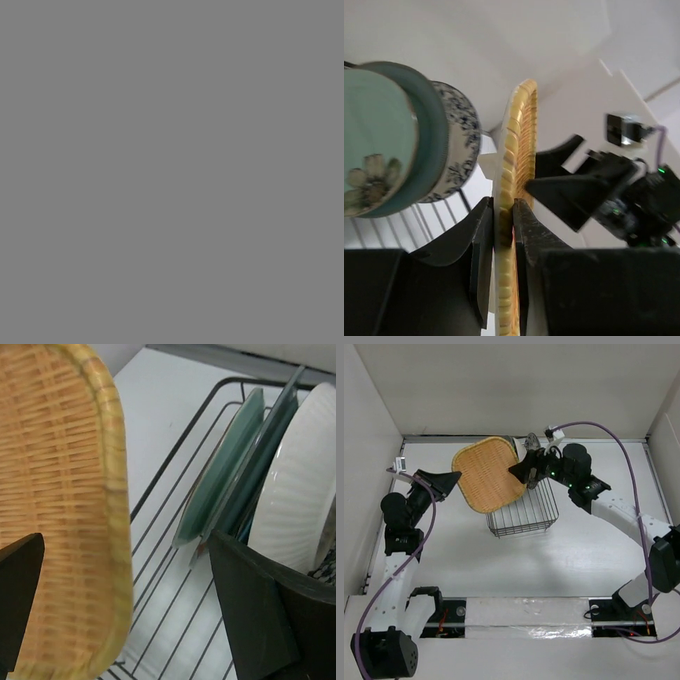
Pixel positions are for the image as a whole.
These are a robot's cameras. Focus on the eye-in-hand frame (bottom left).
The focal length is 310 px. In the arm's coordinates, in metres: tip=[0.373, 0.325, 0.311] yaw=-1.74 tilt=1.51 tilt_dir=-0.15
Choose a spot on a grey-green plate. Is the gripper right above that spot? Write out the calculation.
Grey-green plate: pixel (222, 468)
Spot straight below the gripper: (225, 644)
Error right in the image ≈ 0.046 m
Error up in the image ≈ 0.103 m
Image right, in the arm's axes = (cos(yaw), sin(yaw)) = (cos(-1.74), sin(-1.74)) = (-0.168, -0.986)
Image up, in the arm's axes = (-sin(yaw), cos(yaw)) = (0.986, -0.168)
Move = error right · image right + error up · image up = 0.046 · (-0.168, -0.986) + 0.103 · (0.986, -0.168) = (0.094, -0.063) m
Goal = tip + move = (0.373, 0.325) + (0.094, -0.063) = (0.467, 0.262) m
Length of the move = √(0.094² + (-0.063)²) = 0.113 m
Lined up (within 0.02 m)? 0.113 ≥ 0.02, so no
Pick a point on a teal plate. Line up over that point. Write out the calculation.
Teal plate: pixel (265, 451)
Spot straight below the gripper: (225, 644)
Error right in the image ≈ 0.080 m
Error up in the image ≈ 0.090 m
Image right, in the arm's axes = (cos(yaw), sin(yaw)) = (cos(-1.74), sin(-1.74)) = (-0.168, -0.986)
Image up, in the arm's axes = (-sin(yaw), cos(yaw)) = (0.986, -0.168)
Move = error right · image right + error up · image up = 0.080 · (-0.168, -0.986) + 0.090 · (0.986, -0.168) = (0.075, -0.094) m
Goal = tip + move = (0.373, 0.325) + (0.075, -0.094) = (0.448, 0.231) m
Length of the move = √(0.075² + (-0.094)²) = 0.120 m
Lined up before the move (within 0.02 m)? 0.120 ≥ 0.02, so no
